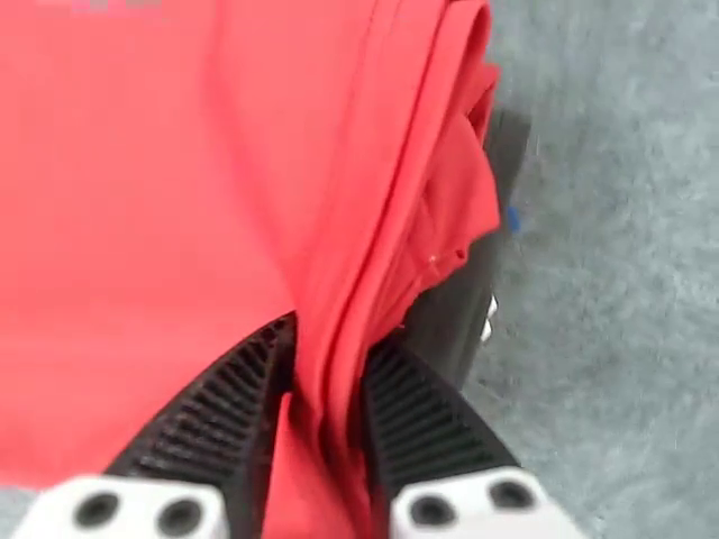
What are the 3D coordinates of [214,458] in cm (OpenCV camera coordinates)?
(-2.3, 3.3, 8.6)

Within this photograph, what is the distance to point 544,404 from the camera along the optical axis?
0.248 m

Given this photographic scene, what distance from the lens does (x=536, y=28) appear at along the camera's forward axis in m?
0.225

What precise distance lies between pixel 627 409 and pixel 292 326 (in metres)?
0.198

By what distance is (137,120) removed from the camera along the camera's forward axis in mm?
203

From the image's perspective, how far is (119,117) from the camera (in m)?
0.204

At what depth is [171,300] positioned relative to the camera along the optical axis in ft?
0.659

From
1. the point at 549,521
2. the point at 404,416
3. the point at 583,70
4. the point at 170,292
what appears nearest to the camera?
the point at 549,521

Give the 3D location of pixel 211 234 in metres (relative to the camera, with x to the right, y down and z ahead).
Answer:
(-0.055, -0.011, 0.197)

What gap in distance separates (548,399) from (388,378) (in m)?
0.170

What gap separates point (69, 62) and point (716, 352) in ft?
1.033

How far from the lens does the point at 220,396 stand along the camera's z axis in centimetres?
10.0

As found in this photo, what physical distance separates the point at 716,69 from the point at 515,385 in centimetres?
16.9

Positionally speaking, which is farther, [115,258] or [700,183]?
[700,183]

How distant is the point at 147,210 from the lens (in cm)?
20.2

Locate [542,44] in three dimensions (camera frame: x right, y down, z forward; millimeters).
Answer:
(83, -96, 226)

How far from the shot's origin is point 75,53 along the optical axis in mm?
206

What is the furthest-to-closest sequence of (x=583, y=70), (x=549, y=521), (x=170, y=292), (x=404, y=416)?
(x=583, y=70) → (x=170, y=292) → (x=404, y=416) → (x=549, y=521)

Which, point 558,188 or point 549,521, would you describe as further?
point 558,188

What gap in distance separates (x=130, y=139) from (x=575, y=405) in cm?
23.3

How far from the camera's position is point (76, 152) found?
20.6cm

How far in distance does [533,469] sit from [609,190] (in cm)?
13.9

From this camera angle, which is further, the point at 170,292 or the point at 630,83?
the point at 630,83
